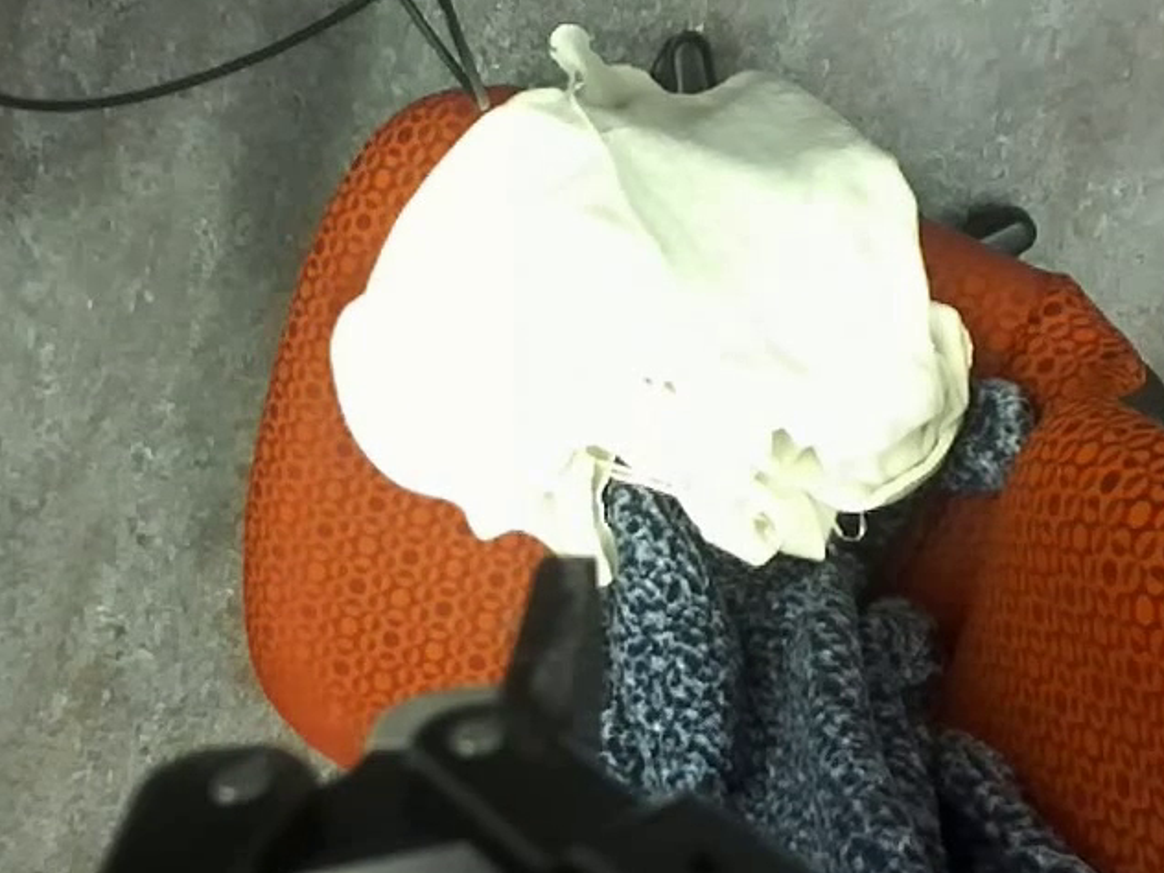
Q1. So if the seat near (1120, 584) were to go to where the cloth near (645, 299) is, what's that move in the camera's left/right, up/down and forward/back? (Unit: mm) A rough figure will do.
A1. 206 left, 137 up, 177 forward

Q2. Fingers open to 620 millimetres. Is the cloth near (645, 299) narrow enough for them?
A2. yes

